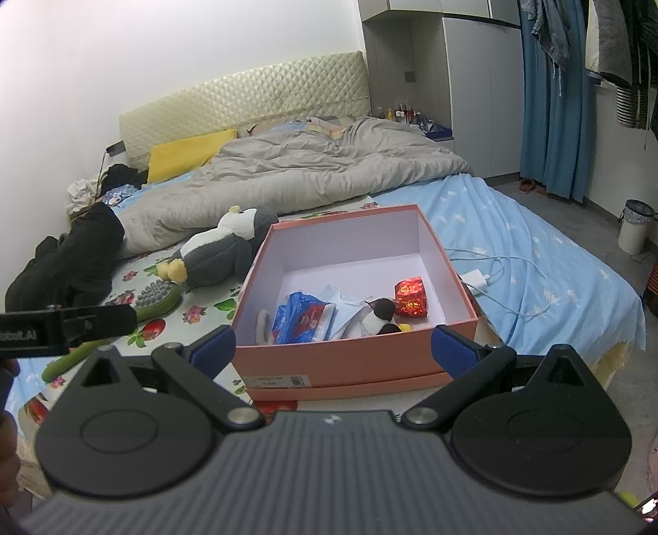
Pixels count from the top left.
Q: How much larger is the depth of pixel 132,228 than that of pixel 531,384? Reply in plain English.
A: Something like 817 millimeters.
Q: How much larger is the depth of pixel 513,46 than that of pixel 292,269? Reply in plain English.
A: Something like 856 millimeters.
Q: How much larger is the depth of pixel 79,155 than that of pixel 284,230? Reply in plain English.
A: Something like 1077 millimeters.
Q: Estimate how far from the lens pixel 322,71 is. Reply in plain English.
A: 1828 millimeters from the camera.
